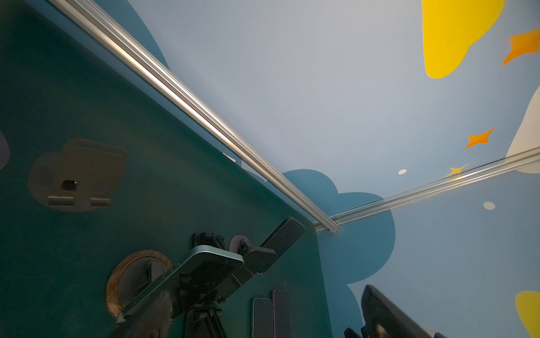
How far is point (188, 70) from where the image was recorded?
1.221 ft

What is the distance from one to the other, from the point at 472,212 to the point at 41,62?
1.108 m

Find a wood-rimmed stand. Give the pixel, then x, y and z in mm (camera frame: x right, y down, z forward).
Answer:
[137, 275], at (-185, 118, 271)

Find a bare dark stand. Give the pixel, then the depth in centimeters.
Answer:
(84, 175), 21.6 centimeters

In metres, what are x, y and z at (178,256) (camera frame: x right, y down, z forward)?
(-0.157, 0.116, 0.339)

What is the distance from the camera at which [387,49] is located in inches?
13.88

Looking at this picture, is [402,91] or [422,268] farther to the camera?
[422,268]

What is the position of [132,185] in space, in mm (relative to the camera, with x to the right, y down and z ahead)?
(-225, -2, 319)

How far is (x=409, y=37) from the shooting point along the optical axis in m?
0.337

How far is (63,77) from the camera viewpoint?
29.3cm

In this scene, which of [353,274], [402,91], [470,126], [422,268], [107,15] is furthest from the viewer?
[353,274]

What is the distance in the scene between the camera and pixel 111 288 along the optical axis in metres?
0.247

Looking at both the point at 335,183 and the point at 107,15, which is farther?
the point at 335,183

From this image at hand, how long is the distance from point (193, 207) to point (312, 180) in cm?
41.7

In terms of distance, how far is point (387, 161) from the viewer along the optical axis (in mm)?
596

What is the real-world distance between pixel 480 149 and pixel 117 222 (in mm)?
923

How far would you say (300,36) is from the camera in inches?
13.09

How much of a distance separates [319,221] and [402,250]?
306mm

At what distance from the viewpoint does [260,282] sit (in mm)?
481
